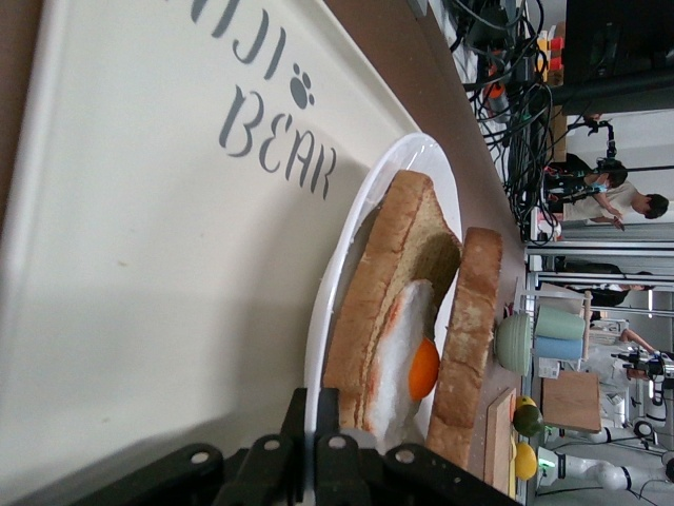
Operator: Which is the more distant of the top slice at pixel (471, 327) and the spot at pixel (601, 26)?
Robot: the spot at pixel (601, 26)
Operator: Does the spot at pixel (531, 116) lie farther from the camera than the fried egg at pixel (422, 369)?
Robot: yep
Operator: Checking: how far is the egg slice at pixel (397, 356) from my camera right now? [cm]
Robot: 18.5 cm
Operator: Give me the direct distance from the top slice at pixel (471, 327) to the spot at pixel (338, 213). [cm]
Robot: 9.1 cm
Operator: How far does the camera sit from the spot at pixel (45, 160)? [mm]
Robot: 97 mm
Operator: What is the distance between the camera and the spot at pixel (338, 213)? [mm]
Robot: 220 mm
